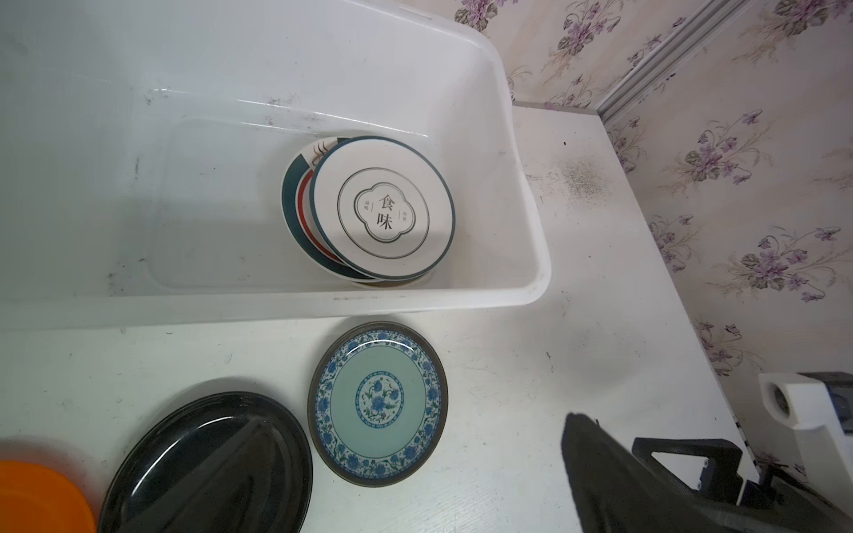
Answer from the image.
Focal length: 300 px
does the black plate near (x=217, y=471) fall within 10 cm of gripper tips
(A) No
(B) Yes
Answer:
B
